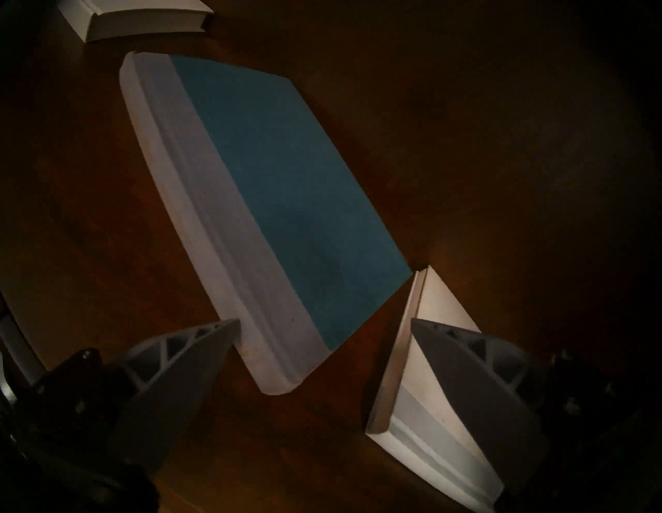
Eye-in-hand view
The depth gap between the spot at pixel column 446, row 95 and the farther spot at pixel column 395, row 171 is 56 millimetres.
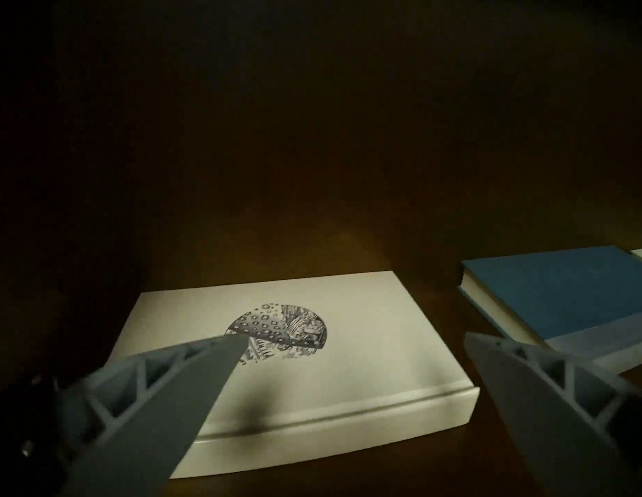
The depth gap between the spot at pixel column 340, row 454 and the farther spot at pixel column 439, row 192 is 114 millimetres.
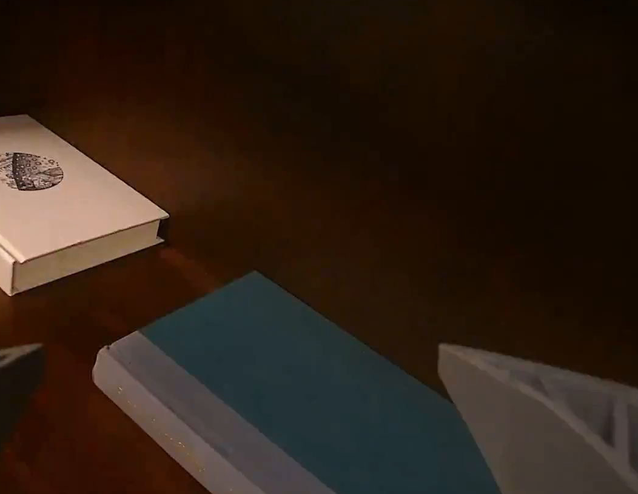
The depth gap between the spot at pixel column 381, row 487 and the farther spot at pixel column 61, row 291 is 93 millimetres.
